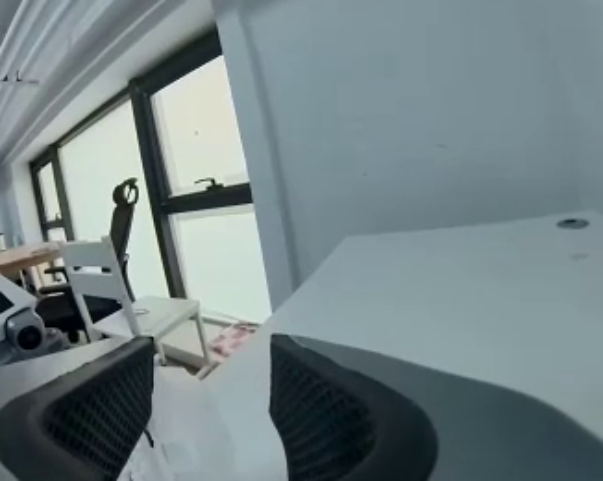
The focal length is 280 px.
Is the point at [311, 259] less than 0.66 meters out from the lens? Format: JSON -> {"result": false}
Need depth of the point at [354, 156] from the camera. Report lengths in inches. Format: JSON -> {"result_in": 34.9}
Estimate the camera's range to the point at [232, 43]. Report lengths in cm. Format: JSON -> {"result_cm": 86.3}
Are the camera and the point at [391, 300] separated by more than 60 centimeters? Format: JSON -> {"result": false}
